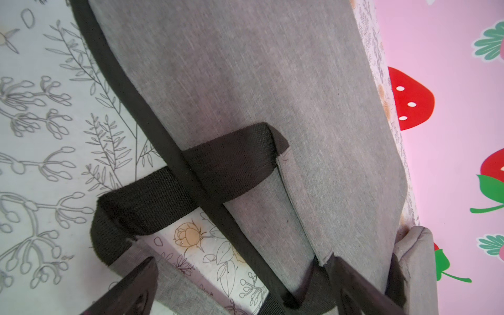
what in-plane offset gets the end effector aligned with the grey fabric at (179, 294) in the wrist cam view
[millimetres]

Shift 44 millimetres to the left and 36 millimetres down.

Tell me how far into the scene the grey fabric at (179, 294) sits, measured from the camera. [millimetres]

I'd estimate 115 millimetres.

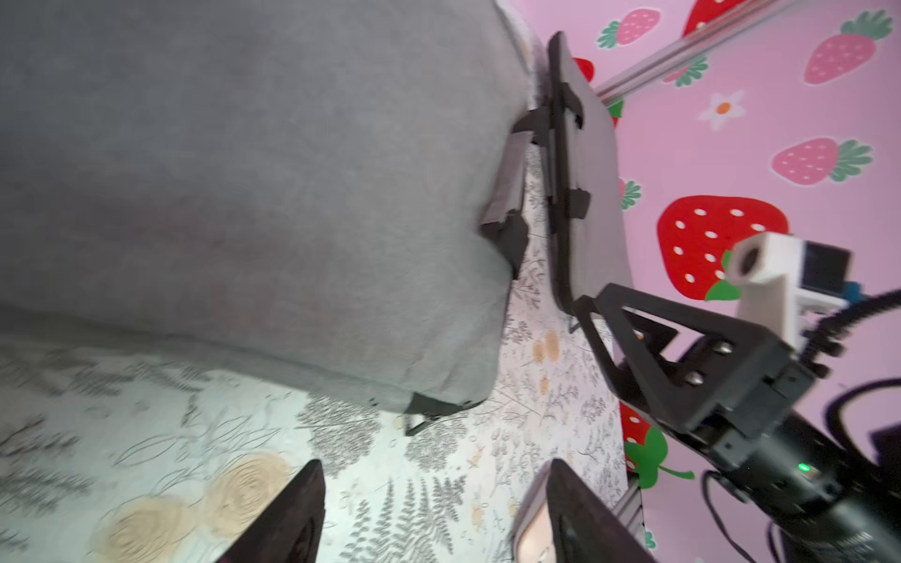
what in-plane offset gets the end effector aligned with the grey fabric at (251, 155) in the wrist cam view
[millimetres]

Shift 89 millimetres to the left and 75 millimetres up.

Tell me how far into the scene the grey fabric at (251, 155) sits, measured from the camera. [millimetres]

I'd estimate 149 millimetres.

